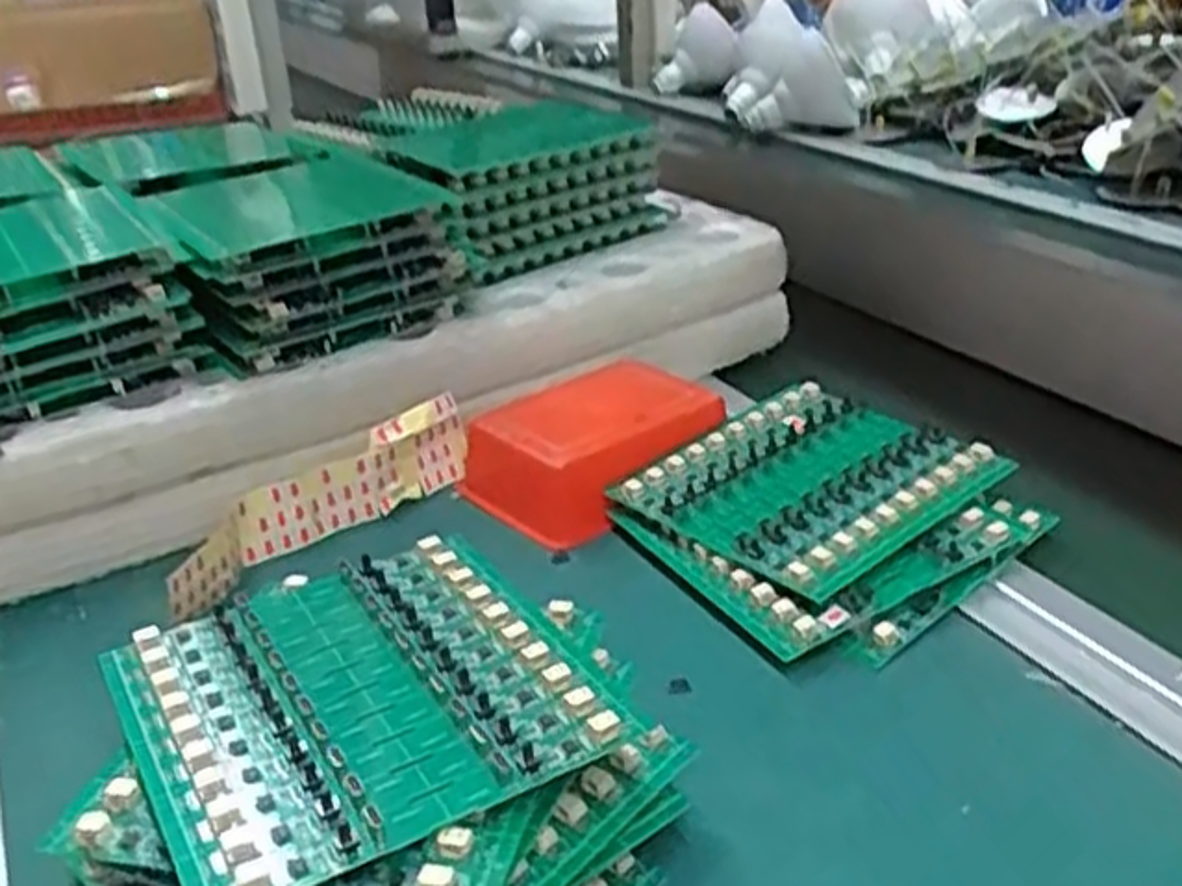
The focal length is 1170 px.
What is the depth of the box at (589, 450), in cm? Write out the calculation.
Edges: (494, 516), (653, 366)
Actual size: about 11.3 cm
Size in pixels = sqrt((653 - 494)^2 + (516 - 366)^2) = 219 px
Distance = focal length * actual size / size in pixels = 1170 * 11.3 / 219 = 60.4 cm
